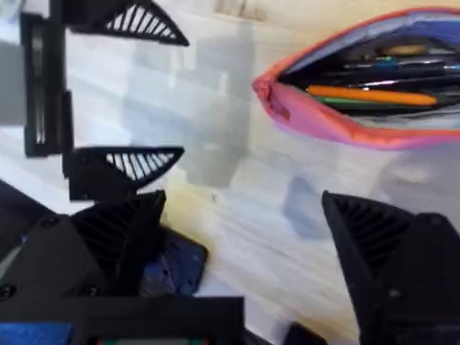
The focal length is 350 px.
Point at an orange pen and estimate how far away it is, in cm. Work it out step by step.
Location: (411, 99)
Opposite edges: (307, 90), (436, 100)
Apparent size = √((436 - 307)² + (100 - 90)²) = 129 px
Physical size ≈ 11.5 cm
Depth = focal length × physical size / apparent size = 350 × 11.5 / 129 = 31.2 cm
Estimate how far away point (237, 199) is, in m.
0.44
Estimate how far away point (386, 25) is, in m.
0.27
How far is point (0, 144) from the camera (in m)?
0.63
